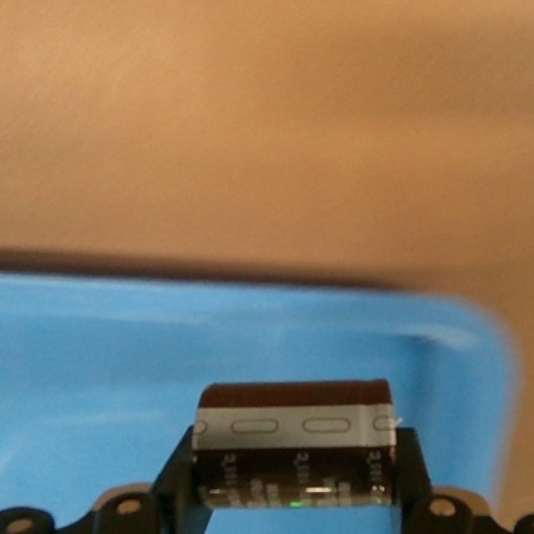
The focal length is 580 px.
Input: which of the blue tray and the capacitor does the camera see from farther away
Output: the blue tray
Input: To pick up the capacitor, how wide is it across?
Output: approximately 0.029 meters
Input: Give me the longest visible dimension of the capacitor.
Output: approximately 0.046 meters
